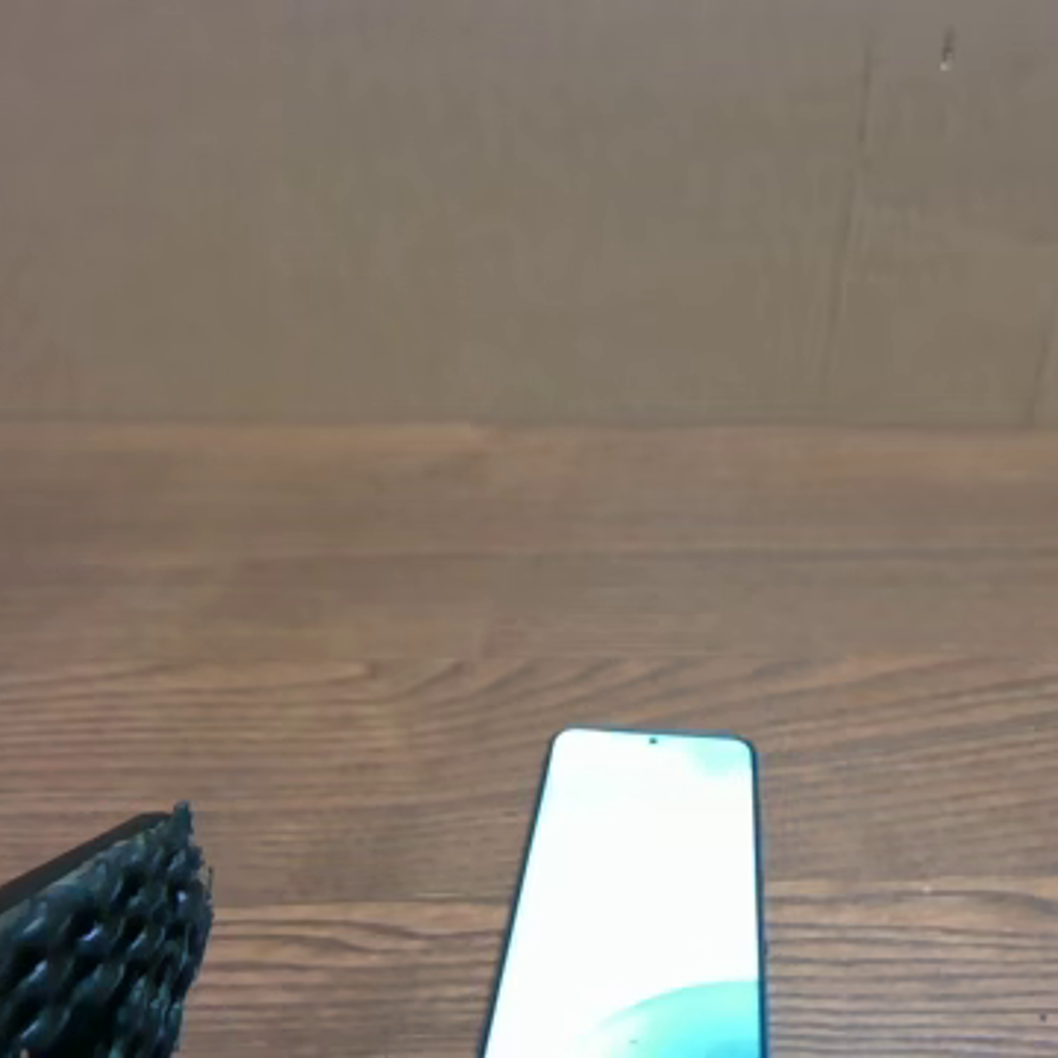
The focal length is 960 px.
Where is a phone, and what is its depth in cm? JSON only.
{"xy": [630, 980], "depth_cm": 26.5}
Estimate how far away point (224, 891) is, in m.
0.293
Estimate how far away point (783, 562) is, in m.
0.477
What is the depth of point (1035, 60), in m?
0.542
